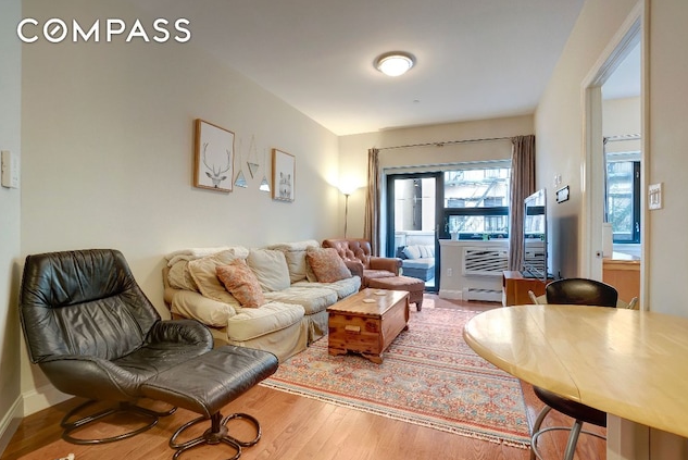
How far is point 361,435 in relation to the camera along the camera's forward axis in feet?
5.66

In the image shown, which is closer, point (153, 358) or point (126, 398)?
point (126, 398)

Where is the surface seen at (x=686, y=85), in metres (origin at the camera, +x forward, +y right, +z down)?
(1.34, 1.40, -0.59)

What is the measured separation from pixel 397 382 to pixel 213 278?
161 cm

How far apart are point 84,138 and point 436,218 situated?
463cm

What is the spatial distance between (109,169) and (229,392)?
1820 mm

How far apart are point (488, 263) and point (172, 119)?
440 centimetres

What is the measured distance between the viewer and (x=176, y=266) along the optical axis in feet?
8.78

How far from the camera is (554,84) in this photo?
11.4 feet

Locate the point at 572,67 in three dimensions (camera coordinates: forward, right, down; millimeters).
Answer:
(2839, 1974, -1400)

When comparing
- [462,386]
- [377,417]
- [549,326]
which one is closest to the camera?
[549,326]

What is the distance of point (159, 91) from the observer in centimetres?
268

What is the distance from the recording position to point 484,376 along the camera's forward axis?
237 cm

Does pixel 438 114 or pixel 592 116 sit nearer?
pixel 592 116

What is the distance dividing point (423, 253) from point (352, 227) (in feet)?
4.36

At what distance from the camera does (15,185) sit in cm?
176

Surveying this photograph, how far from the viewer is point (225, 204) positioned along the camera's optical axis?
338cm

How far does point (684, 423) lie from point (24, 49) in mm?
3070

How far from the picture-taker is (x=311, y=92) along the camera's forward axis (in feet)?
13.3

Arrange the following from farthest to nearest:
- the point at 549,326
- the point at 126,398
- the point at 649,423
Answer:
1. the point at 126,398
2. the point at 549,326
3. the point at 649,423

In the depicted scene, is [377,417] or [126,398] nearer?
[126,398]

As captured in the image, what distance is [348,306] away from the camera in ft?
9.34

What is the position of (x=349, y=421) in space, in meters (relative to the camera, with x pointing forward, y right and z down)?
(1.85, 0.03, 1.08)
